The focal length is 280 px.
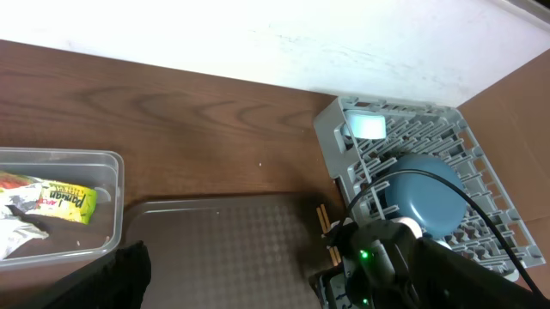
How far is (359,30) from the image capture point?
0.588 m

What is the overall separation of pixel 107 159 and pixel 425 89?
0.843 metres

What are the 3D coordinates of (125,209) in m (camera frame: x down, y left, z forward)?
(0.087, 0.240, 0.438)

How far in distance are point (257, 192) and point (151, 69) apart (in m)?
0.337

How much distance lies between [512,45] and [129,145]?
93.0 cm

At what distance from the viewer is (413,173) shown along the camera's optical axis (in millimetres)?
597

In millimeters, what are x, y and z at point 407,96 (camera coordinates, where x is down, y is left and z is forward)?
(-180, -401, 855)

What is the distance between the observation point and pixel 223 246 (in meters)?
0.474

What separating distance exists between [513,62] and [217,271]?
94.2cm

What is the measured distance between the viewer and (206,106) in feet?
1.941

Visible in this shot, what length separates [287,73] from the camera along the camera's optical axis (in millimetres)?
675

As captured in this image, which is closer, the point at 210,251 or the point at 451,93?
the point at 210,251

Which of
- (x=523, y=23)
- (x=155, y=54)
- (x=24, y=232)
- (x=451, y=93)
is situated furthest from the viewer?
(x=451, y=93)

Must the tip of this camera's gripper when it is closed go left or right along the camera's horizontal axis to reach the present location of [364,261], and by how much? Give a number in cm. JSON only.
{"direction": "right", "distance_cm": 10.2}

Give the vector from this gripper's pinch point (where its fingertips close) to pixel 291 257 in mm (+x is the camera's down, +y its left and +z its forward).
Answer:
(156, -28, 422)

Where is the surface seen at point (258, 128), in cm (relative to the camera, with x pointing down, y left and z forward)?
(-5.9, 4.2, 62.1)

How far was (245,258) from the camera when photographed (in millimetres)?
480

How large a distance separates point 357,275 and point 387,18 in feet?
1.634

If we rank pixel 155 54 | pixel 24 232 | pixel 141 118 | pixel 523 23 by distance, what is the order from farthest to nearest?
pixel 523 23, pixel 155 54, pixel 141 118, pixel 24 232

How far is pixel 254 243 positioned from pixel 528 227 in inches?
31.32

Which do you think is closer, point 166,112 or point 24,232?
point 24,232

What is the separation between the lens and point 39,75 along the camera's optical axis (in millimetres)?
476

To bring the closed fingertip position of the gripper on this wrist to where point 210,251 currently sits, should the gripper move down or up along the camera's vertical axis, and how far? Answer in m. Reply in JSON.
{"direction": "down", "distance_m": 0.126}

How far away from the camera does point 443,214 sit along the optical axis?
1.939ft

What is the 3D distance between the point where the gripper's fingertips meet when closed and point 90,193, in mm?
393

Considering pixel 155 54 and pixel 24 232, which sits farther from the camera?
pixel 155 54

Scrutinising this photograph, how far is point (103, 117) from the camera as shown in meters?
0.491
